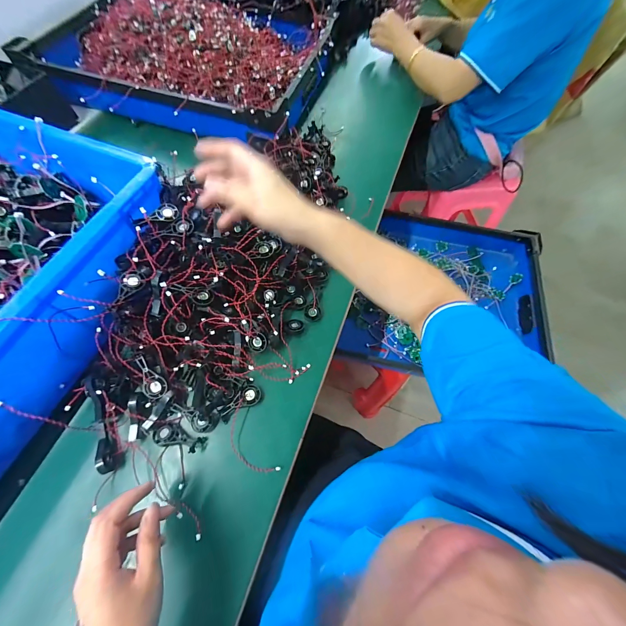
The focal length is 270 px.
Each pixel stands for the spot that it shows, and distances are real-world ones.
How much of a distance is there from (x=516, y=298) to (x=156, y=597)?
891 millimetres

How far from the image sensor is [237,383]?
38.7cm

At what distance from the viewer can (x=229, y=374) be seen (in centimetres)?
39.1

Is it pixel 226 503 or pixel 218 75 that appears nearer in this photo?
pixel 226 503

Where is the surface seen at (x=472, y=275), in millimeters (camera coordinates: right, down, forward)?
(445, -106, 766)

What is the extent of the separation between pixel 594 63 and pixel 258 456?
2430 mm

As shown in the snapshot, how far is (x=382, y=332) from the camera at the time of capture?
2.299 ft

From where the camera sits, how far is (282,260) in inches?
16.35

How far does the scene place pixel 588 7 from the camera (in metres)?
0.550

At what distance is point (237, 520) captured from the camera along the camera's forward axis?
34.4cm

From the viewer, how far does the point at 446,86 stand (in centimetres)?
65.5

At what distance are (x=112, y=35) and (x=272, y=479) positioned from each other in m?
0.940

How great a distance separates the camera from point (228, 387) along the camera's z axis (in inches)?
15.08

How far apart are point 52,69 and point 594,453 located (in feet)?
3.314

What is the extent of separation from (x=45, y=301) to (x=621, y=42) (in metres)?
2.487

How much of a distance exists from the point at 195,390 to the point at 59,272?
8.48 inches

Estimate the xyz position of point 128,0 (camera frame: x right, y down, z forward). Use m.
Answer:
(-0.421, -0.713, 0.625)

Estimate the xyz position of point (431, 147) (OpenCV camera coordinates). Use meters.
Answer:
(0.389, -0.544, 0.901)

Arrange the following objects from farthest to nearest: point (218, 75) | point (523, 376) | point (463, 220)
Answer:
point (463, 220) > point (218, 75) > point (523, 376)

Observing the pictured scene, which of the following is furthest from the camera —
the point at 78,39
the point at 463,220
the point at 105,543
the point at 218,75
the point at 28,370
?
the point at 463,220

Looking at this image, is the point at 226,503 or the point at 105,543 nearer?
the point at 105,543

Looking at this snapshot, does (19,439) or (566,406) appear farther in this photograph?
(19,439)

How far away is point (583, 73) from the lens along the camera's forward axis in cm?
152.0
